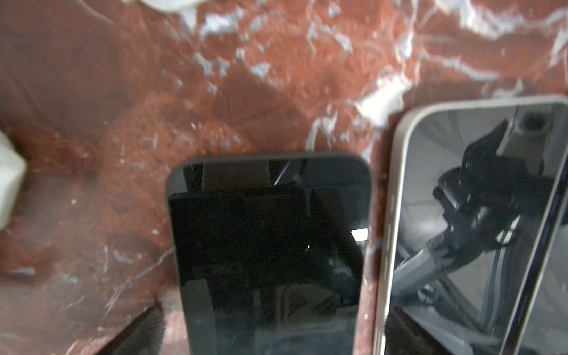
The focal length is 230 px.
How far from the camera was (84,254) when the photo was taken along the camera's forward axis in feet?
0.264

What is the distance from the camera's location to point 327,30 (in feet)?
0.263

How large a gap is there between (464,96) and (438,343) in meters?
0.085

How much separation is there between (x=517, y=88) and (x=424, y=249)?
0.072 m

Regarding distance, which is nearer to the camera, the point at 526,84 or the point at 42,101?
the point at 42,101

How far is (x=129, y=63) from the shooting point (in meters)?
0.070

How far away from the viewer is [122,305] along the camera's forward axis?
8.8 cm

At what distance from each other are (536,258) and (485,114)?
0.080 metres

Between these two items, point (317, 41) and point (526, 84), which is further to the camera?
point (526, 84)

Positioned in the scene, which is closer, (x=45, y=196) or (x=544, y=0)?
(x=45, y=196)

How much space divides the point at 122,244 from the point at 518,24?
0.545 feet

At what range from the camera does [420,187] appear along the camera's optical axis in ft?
0.316

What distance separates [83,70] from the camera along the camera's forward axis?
6.8cm

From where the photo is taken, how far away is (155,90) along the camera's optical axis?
0.074m

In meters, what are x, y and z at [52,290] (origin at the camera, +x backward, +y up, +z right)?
(-0.081, -0.039, -0.086)

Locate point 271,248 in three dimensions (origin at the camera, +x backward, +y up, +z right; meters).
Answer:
(-0.088, -0.026, -0.005)

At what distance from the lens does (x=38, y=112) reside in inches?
2.69

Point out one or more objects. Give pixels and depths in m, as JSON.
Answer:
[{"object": "phone", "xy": [265, 262], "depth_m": 0.089}]
